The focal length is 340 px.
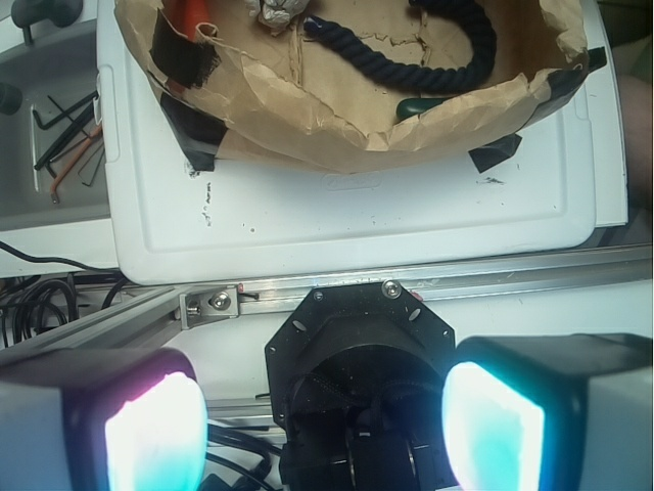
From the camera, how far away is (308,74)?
0.27 m

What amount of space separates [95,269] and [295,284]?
21.6 centimetres

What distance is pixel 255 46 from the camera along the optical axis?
26.7 centimetres

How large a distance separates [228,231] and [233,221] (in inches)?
0.40

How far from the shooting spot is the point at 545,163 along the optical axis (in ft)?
0.94

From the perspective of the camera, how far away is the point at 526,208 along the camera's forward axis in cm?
28.7

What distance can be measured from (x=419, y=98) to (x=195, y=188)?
203mm

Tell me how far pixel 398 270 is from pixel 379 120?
127 mm

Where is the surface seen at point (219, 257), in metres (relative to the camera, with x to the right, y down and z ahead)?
(-0.080, 0.006, 0.296)

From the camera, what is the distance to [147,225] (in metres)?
0.30

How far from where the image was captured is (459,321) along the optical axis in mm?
294

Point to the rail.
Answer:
(409,281)

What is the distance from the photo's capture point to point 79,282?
344mm

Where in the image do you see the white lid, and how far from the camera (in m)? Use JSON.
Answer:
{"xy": [358, 219], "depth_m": 0.293}

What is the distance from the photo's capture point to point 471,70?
25.9cm

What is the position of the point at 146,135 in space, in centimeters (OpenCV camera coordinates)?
(-14.9, -10.4, 29.9)
